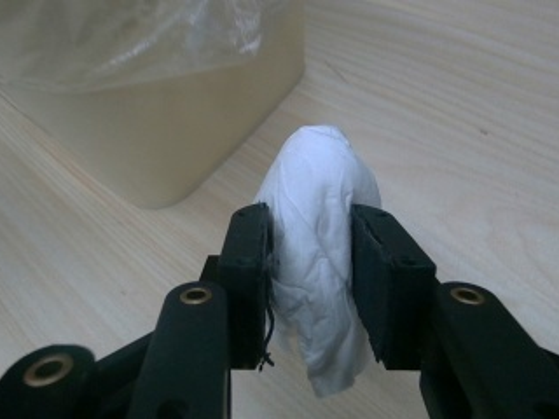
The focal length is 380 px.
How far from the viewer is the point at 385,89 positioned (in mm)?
220

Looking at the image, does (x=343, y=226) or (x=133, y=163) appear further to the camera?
(x=133, y=163)

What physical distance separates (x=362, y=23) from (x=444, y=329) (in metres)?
0.24

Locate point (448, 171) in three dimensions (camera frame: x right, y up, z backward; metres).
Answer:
(0.084, 0.019, -0.189)

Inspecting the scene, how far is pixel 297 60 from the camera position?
21.7cm

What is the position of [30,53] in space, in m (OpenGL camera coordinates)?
(-0.071, 0.044, -0.106)

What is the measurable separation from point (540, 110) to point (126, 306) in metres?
0.23

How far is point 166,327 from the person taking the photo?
6.1cm

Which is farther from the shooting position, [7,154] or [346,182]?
[7,154]

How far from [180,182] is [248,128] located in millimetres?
50

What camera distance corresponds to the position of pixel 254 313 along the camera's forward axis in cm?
7.5

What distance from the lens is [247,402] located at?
5.93 inches

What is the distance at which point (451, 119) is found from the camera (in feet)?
0.67

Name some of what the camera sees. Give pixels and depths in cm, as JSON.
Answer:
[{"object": "crumpled white paper wad", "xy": [322, 254], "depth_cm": 9.6}, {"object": "bin", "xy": [159, 131], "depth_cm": 15.9}]

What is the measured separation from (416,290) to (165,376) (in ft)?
0.16

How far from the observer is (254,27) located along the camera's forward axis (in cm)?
13.5

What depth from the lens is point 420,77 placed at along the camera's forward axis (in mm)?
221

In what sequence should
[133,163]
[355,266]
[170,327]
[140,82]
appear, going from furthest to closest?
1. [133,163]
2. [140,82]
3. [355,266]
4. [170,327]
